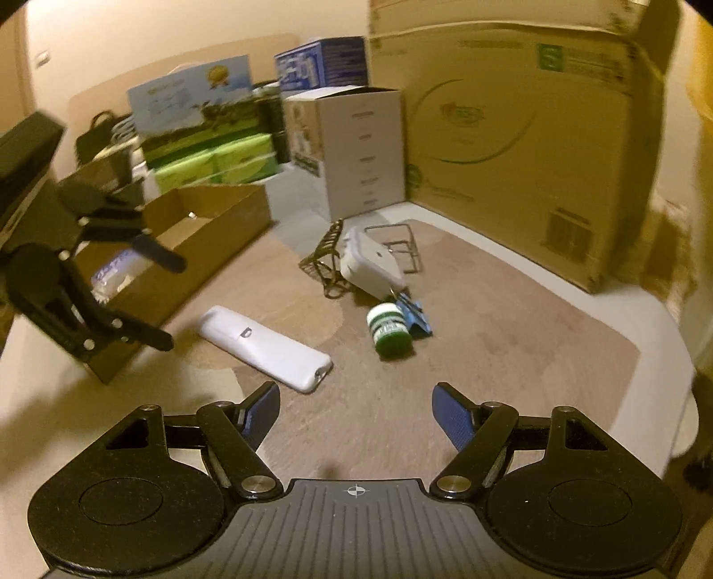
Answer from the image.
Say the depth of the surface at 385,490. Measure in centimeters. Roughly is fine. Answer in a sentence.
The camera is separated from the surface at 385,490 by 6 centimeters.
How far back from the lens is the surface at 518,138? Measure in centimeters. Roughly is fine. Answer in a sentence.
The surface at 518,138 has a depth from the camera of 29 centimeters.
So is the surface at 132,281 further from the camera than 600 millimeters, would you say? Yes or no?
no
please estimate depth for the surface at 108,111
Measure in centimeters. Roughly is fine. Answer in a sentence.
From where the picture was taken, the surface at 108,111 is about 107 centimeters away.
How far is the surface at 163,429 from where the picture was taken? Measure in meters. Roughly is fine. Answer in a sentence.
The surface at 163,429 sits 0.07 meters from the camera.
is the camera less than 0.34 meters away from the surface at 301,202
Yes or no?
no
